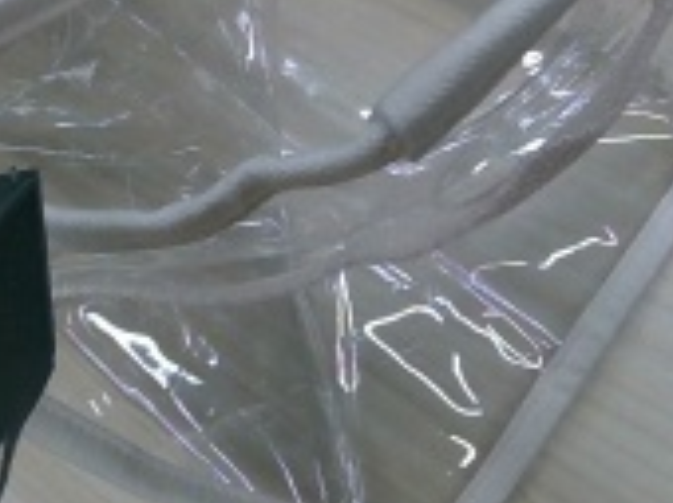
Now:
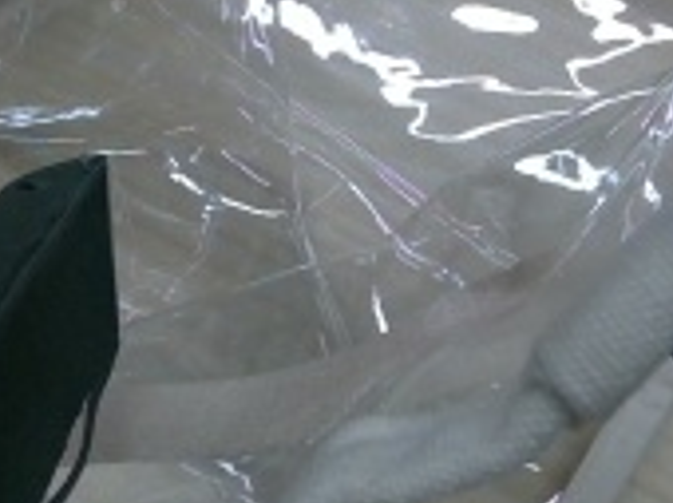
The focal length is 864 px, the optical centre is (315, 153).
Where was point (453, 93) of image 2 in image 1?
hidden
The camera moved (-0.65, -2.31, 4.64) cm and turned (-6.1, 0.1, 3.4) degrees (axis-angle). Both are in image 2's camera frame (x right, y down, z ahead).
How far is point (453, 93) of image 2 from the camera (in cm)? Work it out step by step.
Match in image 1: hidden, so can't triangulate
Estimated depth ≈ 24.6 cm
